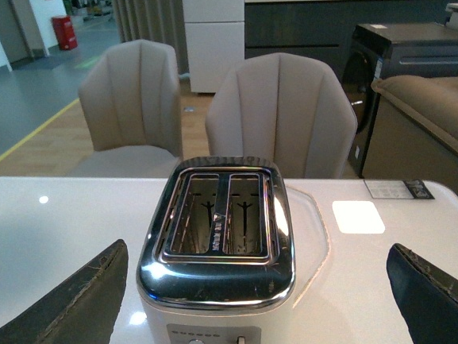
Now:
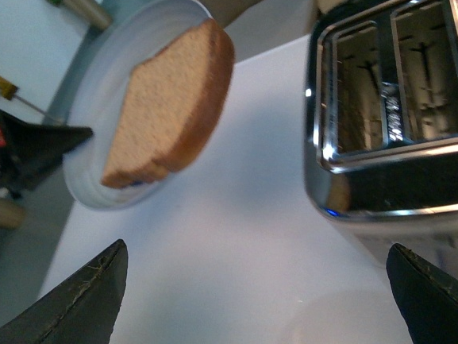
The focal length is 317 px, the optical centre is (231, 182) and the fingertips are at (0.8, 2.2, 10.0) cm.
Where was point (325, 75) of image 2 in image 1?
[178, 197]
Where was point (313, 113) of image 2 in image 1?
[160, 219]
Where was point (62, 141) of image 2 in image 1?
out of view
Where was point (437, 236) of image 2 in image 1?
[230, 333]
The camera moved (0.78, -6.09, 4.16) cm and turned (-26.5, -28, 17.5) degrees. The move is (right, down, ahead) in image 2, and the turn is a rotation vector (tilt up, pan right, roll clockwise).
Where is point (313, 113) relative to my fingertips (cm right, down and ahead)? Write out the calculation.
In image 1: (160, 219)
Lens distortion: small
Without the rotation = (160, 219) rotated by (26.5, 28, -17.5) degrees = (310, 62)
Shift in y = 62 - 113 = -51 px
Pixels from centre = 62 - 182 = -120 px
Depth = (focal length * move down - pixels from centre * move ahead) / shift = (317 * (-6.09) - (-120) * 4.16) / (-51) = (-1930.53 - (-499.2)) / (-51) = -1431.33 / (-51) = 28.1 cm
Right of the camera = (x - centre x) * depth / focal length = (313 - 231) * 28.1 / 317 = 7.3 cm
Down from the camera = (y - centre y) * depth / focal length = (113 - 182) * 28.1 / 317 = -6.1 cm
Offset = (right, down, depth) - fingertips = (7.3, -6.1, 28.1) - (0.8, 2.2, 10.0) = (6.5, -8.3, 18.1) cm
Would closing now pinch that exact spot? no
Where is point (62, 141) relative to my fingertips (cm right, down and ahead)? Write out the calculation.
In image 1: out of view, so can't triangulate
Estimated depth ≈ 30.0 cm
Right of the camera ≈ -16.1 cm
Down from the camera ≈ -4.0 cm
Offset = (right, down, depth) - fingertips = (-16.1, -4.0, 30.0) - (0.8, 2.2, 10.0) = (-16.9, -6.2, 20.0) cm
Would closing now pinch that exact spot? no
